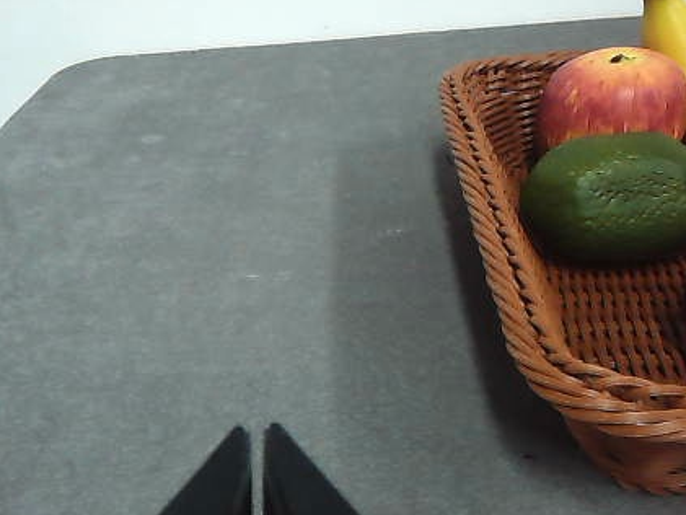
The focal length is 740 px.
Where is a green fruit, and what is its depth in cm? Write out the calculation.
Position in the image: (621, 196)
Opposite edges: (618, 135), (626, 260)
Span in pixels = sqrt((626 - 618)^2 + (260 - 135)^2) = 125 px
Physical span: about 5.8 cm
Distance = focal length * physical span / span in pixels = 740 * 5.8 / 125 = 34.3 cm
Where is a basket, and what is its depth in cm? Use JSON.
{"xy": [595, 334], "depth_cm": 31.9}
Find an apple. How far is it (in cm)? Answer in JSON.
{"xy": [616, 88], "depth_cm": 36.8}
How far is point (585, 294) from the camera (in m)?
0.343
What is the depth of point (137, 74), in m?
0.772
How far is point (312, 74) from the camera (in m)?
0.699
